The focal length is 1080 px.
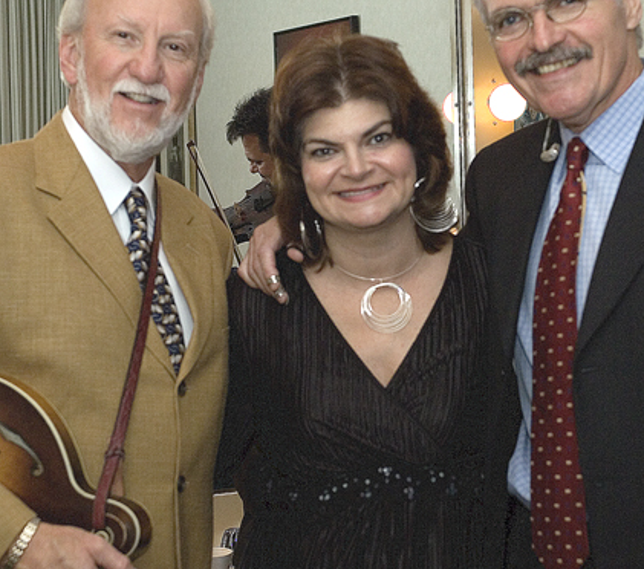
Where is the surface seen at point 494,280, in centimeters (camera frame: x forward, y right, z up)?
(179, 29, 1)

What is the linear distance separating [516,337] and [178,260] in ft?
1.82

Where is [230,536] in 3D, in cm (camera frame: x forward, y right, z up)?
(254, -22, -59)

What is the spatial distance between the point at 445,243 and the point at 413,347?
0.24 m

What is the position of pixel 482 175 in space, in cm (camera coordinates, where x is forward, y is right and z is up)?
(207, 31, 21)

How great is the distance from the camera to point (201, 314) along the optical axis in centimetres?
171

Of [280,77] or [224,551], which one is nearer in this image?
[280,77]

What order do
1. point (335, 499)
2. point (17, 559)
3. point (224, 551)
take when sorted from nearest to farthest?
point (17, 559)
point (335, 499)
point (224, 551)

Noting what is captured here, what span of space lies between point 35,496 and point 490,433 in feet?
2.36

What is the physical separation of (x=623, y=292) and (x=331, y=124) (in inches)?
21.4

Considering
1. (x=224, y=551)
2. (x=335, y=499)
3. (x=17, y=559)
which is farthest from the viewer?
(x=224, y=551)

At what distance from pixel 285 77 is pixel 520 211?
46 cm

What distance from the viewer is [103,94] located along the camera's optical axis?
1.72 meters

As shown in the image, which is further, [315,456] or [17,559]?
[315,456]

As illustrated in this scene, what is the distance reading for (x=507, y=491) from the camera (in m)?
1.74

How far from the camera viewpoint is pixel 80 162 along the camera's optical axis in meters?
1.67

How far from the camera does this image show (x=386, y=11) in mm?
3494

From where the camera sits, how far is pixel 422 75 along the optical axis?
3521 millimetres

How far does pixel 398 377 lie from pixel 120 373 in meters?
0.46

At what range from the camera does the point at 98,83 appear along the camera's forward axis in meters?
1.73

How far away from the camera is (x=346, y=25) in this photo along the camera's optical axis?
11.3ft

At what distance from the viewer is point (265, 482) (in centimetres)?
181

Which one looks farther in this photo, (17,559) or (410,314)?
(410,314)
